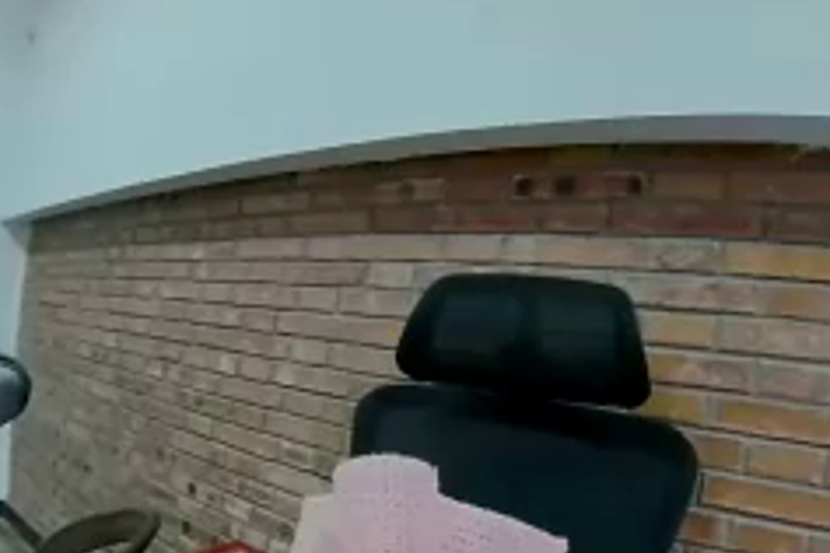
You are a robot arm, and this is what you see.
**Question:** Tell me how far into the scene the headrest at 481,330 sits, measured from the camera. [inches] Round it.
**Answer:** Looks like 34 inches.

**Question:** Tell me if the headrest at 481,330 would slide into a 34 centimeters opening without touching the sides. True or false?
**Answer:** true

